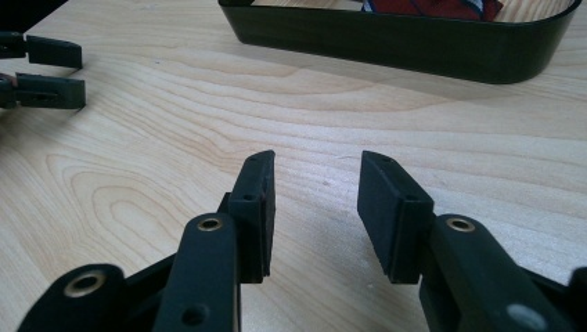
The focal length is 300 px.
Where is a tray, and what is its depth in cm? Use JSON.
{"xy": [388, 42], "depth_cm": 15.1}
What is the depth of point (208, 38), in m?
0.246
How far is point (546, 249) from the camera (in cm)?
9.7
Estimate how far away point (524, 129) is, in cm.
12.1
